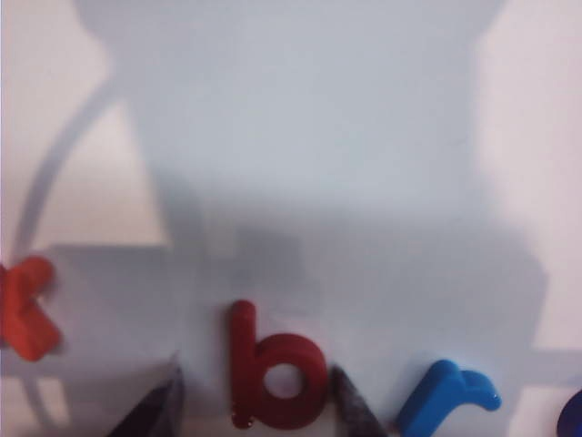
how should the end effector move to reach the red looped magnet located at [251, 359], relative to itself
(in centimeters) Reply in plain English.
In the end effector's own frame, reaching the red looped magnet located at [251, 359] takes a move of 0.2 centimeters left, 0.3 centimeters up and 0.2 centimeters forward.

